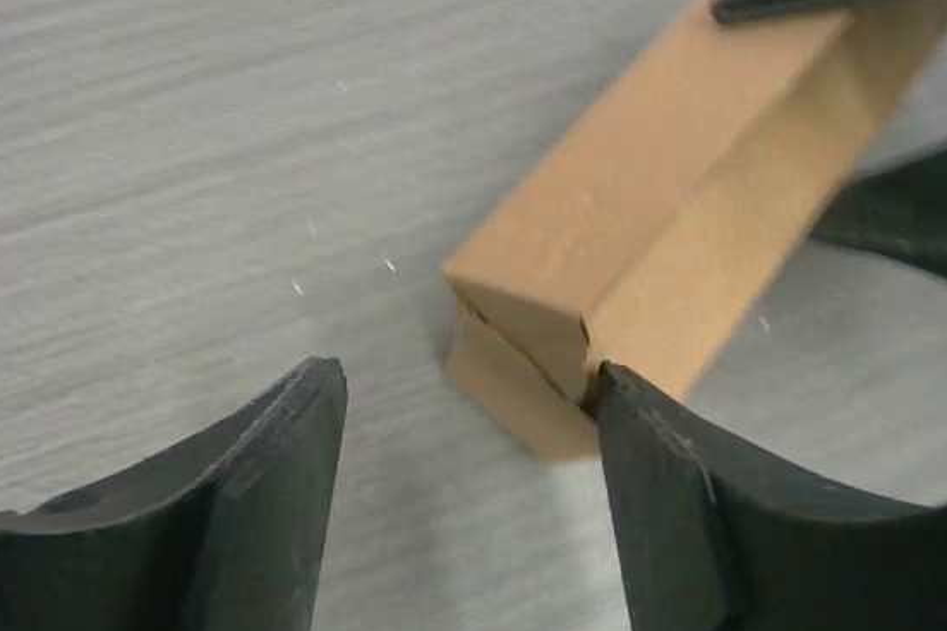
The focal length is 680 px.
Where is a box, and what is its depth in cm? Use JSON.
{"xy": [630, 254], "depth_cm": 14.2}
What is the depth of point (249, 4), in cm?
27.6
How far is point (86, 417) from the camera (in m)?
0.23
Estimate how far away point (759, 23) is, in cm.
15.8
